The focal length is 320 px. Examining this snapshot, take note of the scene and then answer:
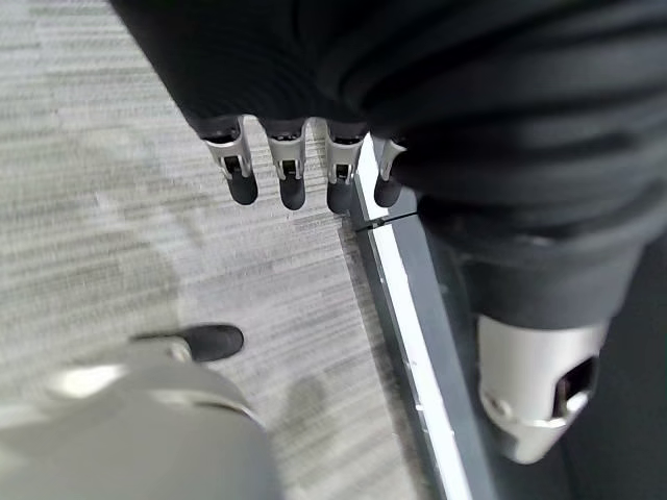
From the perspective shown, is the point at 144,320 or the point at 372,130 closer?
the point at 372,130

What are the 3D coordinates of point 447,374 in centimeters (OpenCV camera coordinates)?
(19.9, 19.4, 60.1)

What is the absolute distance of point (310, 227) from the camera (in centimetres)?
65.3

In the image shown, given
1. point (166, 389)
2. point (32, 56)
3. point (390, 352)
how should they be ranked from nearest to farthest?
point (166, 389) < point (32, 56) < point (390, 352)

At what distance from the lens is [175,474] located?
0.579ft

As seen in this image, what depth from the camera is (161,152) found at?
1.799ft

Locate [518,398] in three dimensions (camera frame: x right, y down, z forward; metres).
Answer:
(0.038, 0.027, 0.069)

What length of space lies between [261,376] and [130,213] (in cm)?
35.6

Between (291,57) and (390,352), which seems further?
(390,352)

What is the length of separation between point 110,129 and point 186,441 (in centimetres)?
55.2

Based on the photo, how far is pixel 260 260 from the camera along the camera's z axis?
60.9 cm

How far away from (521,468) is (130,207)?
0.897 metres

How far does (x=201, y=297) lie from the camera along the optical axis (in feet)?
1.860

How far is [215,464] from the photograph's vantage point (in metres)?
0.160

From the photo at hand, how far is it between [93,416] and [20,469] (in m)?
0.037

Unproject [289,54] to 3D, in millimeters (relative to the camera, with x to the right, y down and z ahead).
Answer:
(-10, -44, 67)

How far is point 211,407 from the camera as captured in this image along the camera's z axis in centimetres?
18.9

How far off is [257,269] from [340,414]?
34.1cm

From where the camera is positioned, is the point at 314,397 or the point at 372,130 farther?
the point at 314,397

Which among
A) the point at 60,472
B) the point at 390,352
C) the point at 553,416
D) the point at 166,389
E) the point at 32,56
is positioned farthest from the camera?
the point at 390,352

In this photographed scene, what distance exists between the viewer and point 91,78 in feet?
1.679

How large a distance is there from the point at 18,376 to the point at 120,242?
0.768 ft

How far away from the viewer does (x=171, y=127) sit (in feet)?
1.825
